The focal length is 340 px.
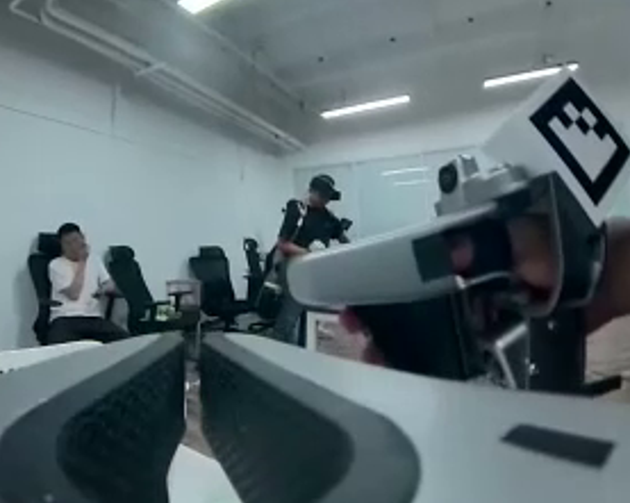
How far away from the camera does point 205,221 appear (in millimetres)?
4127

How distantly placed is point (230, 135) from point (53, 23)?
3134 millimetres

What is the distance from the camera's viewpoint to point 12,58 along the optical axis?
1.64 m

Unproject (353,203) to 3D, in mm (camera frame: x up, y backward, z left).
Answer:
(744, -5699, -627)

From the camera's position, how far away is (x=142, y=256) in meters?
3.13

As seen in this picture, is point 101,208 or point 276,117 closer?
point 101,208

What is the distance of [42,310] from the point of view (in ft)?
6.14

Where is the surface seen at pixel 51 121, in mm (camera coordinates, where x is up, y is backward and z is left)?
(1002, -2067, 2084)

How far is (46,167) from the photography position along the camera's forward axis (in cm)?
208.1

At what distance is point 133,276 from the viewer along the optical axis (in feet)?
9.34

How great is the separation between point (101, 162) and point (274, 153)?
3735 mm

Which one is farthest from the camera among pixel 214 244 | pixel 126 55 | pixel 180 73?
pixel 214 244

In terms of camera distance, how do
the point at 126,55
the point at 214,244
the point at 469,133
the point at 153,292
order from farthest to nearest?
1. the point at 469,133
2. the point at 214,244
3. the point at 153,292
4. the point at 126,55

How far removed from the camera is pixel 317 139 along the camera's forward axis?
5.95 metres

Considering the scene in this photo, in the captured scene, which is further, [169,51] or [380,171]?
[380,171]

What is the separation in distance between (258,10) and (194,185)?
7.182ft

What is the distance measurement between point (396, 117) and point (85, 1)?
188.33 inches

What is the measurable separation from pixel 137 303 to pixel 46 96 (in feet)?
6.53

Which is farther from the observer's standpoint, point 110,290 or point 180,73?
point 180,73

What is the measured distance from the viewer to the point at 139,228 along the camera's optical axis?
3096mm

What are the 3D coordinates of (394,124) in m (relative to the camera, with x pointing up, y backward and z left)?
(1.959, -5.498, -1.351)

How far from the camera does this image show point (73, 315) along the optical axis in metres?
1.98

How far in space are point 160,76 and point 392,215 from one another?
3923 mm
